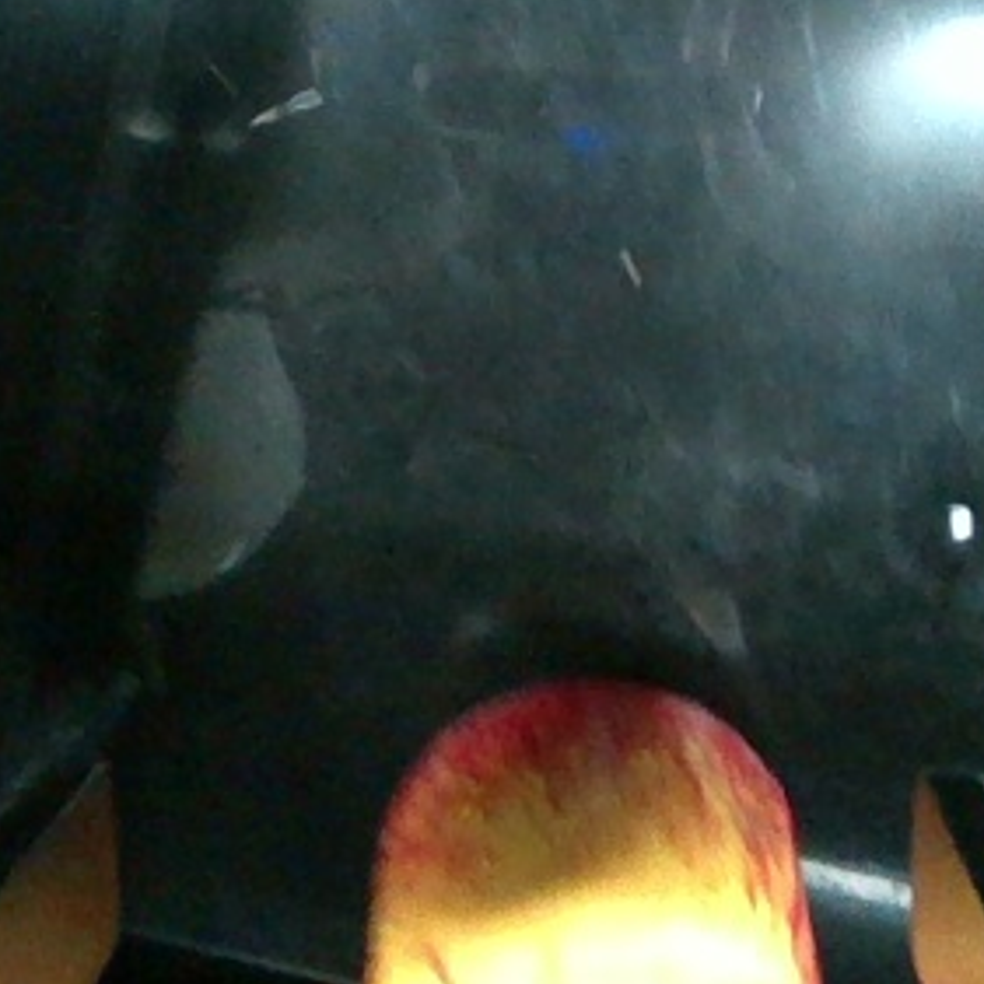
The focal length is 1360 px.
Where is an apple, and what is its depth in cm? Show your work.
Location: (593, 982)
Edge pixels: (372, 917), (807, 917)
Apparent size = 807 − 372 = 435 px
Actual size ≈ 6.0 cm
Distance from the camera = focal length × actual size / apparent size = 1360 × 6.0 / 435 = 18.8 cm
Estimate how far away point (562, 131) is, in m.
0.221
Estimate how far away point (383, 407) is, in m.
0.229
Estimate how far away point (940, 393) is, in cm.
22.7
